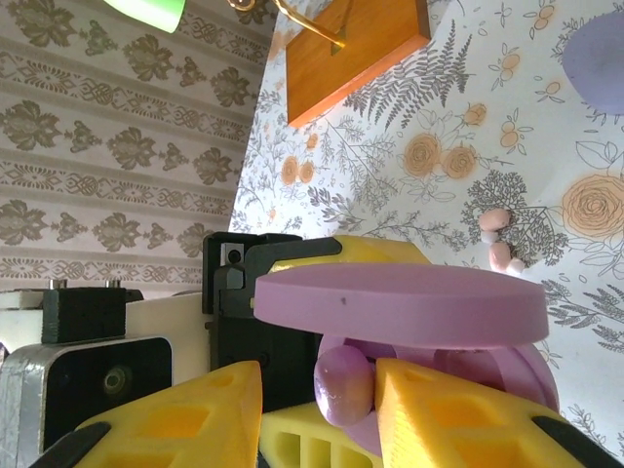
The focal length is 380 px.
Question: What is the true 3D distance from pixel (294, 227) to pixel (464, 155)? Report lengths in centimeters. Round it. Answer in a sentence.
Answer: The Euclidean distance from pixel (294, 227) to pixel (464, 155) measures 24 cm.

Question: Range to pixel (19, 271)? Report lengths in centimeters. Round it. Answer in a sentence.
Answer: The distance between the camera and pixel (19, 271) comes out to 57 cm.

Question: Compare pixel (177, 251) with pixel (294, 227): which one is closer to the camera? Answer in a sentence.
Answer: Comparing how far pixel (177, 251) and pixel (294, 227) are from the camera, the nearer is pixel (294, 227).

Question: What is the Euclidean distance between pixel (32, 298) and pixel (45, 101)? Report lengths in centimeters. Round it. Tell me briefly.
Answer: Straight-line distance, pixel (32, 298) to pixel (45, 101): 54 cm.

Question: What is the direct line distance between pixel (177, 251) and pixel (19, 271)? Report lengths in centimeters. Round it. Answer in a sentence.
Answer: Pixel (19, 271) lies at a distance from pixel (177, 251) of about 24 cm.

